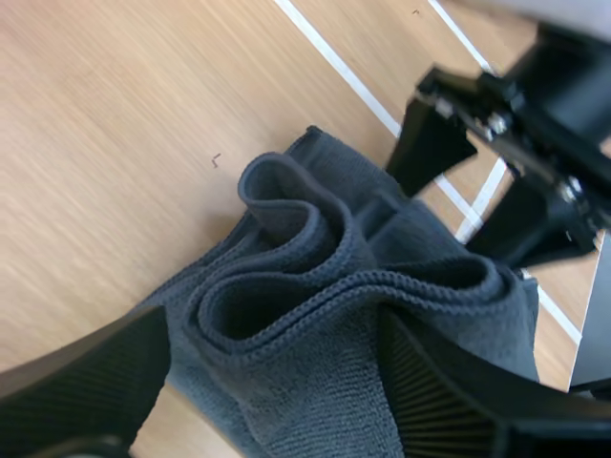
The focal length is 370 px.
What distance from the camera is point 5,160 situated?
0.155 meters

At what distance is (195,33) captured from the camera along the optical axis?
0.217m

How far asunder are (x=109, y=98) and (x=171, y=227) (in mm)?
72

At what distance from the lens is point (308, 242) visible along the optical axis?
0.121 metres

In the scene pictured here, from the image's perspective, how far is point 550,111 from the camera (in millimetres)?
165

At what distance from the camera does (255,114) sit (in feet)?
0.726

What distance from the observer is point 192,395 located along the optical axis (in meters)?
0.157

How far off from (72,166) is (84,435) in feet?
0.430

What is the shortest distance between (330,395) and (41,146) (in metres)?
0.161

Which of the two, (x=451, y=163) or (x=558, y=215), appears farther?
(x=451, y=163)

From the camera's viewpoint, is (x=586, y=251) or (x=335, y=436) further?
(x=586, y=251)

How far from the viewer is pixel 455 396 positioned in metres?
0.064

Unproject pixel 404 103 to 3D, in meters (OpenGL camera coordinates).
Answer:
(0.072, 0.097, -0.291)

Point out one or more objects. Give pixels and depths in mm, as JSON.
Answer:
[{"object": "towel", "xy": [354, 315], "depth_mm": 115}]

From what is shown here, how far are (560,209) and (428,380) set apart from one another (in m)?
0.115

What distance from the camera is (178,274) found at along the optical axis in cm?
17.2

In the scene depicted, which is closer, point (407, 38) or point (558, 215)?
point (558, 215)

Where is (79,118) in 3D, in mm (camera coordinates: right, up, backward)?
(-110, 51, -174)
